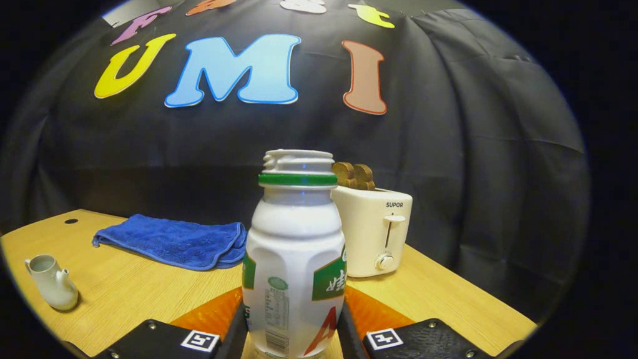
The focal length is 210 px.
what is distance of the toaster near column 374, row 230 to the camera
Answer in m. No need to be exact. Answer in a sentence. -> The distance from the camera to the toaster near column 374, row 230 is 0.28 m.
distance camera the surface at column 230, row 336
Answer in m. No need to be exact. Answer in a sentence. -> The depth at the surface at column 230, row 336 is 0.06 m.
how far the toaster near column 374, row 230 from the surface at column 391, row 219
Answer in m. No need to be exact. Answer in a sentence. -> Going straight from the toaster near column 374, row 230 to the surface at column 391, row 219 covers 0.03 m.
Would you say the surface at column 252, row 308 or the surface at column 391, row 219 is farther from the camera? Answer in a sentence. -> Of the surface at column 252, row 308 and the surface at column 391, row 219, the more distant from the viewpoint is the surface at column 391, row 219.
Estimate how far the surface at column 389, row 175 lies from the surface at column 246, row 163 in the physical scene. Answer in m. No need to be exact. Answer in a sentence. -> As the crow flies, the surface at column 246, row 163 to the surface at column 389, row 175 is 0.39 m.
